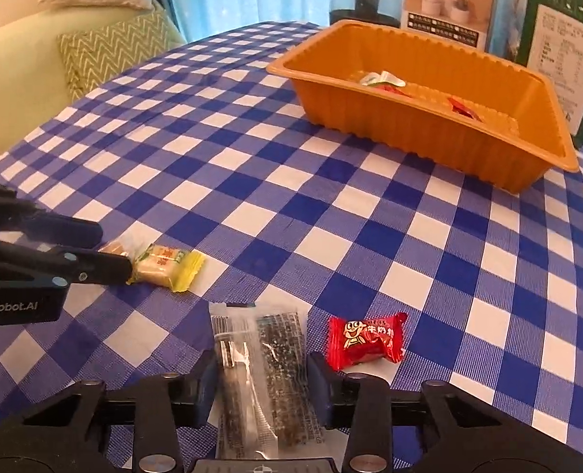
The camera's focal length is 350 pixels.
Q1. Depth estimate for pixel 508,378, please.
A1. Approx. 16.1 cm

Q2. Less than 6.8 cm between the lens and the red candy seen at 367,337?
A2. No

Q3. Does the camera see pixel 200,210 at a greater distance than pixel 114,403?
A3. Yes

